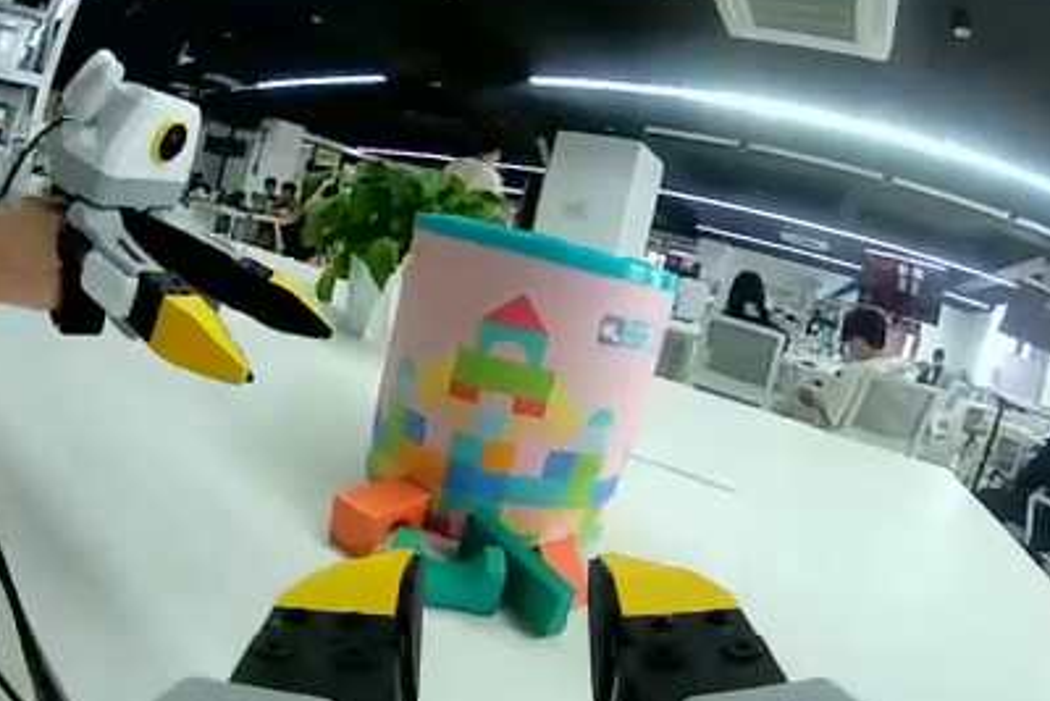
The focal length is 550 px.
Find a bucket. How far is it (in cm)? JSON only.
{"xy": [526, 337], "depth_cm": 32.3}
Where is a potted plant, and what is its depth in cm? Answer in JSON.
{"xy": [363, 221], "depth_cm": 79.3}
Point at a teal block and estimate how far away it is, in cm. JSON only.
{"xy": [536, 594], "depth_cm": 25.8}
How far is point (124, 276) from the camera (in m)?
0.217
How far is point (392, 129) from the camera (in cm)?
551.7
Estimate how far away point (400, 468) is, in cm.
35.7
